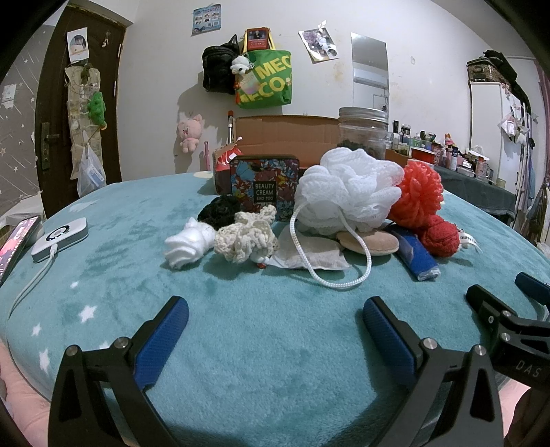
To grasp the small white plush at column 188, row 244, the gripper must open about twenty-four millimetres.
Between the teal blanket at column 241, row 343 and the small white plush at column 188, row 244, the one more in the foreground is the teal blanket.
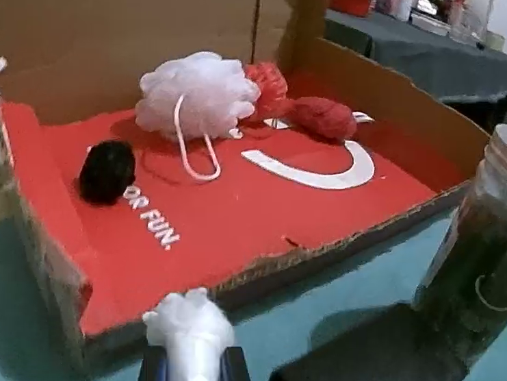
To grasp the black pompom at column 108, row 169, the gripper must open about thirty-five millimetres.
Between the black pompom at column 108, row 169 and the pink bath pouf at column 199, row 94, the one more in the foreground is the black pompom.
